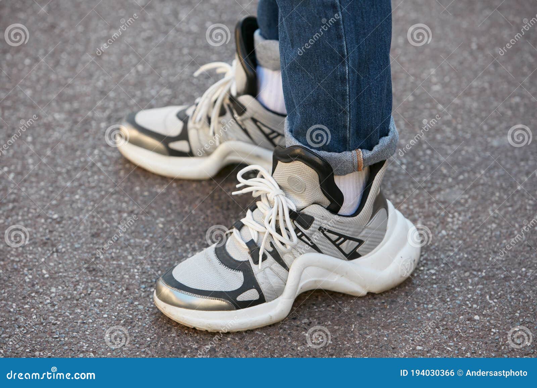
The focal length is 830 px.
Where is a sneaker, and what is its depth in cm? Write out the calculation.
Location: (291, 249)
Edges: (155, 302), (392, 206)
Apparent size = √((392 − 155)² + (302 − 206)²) = 256 px
True size ≈ 25.9 cm
Depth = focal length × true size / apparent size = 830 × 25.9 / 256 = 84.0 cm
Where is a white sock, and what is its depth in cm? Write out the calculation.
Location: (271, 90)
Edges: (262, 66), (280, 114)
Apparent size = √((280 − 262)² + (114 − 66)²) = 51 px
True size ≈ 5.9 cm
Depth = focal length × true size / apparent size = 830 × 5.9 / 51 = 96.0 cm
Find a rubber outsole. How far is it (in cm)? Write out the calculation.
Location: (316, 276)
Edges: (181, 323), (418, 246)
Apparent size = √((418 − 181)² + (323 − 246)²) = 249 px
True size ≈ 25.9 cm
Depth = focal length × true size / apparent size = 830 × 25.9 / 249 = 86.3 cm
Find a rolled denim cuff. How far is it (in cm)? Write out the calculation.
Location: (353, 156)
Edges: (286, 145), (394, 152)
Apparent size = √((394 − 286)² + (152 − 145)²) = 108 px
True size ≈ 10.5 cm
Depth = focal length × true size / apparent size = 830 × 10.5 / 108 = 80.7 cm
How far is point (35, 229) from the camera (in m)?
0.978
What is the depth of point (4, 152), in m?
1.096
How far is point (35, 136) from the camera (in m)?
1.125
